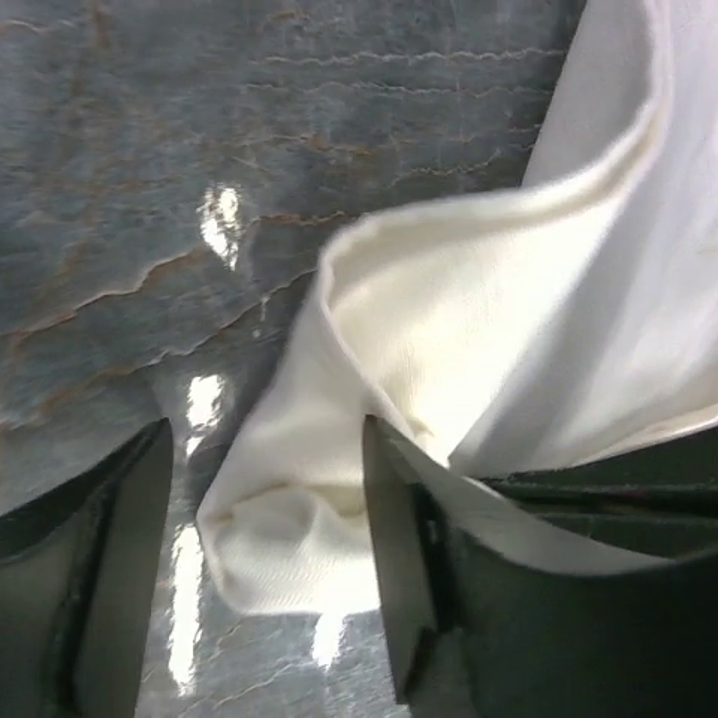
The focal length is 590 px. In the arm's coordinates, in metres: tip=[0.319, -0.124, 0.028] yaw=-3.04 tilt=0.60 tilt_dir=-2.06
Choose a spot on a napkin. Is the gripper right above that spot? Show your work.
Napkin: at (295, 522)
Where the gripper would land: (244, 404)
Offset right in the image ≈ 0.009 m
Offset up in the image ≈ -0.031 m
Image right, in the arm's axes = (cos(yaw), sin(yaw)) = (cos(-3.04), sin(-3.04)) = (-0.995, -0.101)
Image up, in the arm's axes = (-sin(yaw), cos(yaw)) = (0.101, -0.995)
Move = offset right · image right + offset up · image up = 0.009 · (-0.995, -0.101) + (-0.031) · (0.101, -0.995) = (-0.012, 0.030) m
Goal = tip + move = (0.319, -0.124) + (-0.012, 0.030) = (0.307, -0.094) m
Distance to move = √((-0.012)² + 0.030²) = 0.032 m
Lined up (within 0.02 m)? 0.032 ≥ 0.02, so no
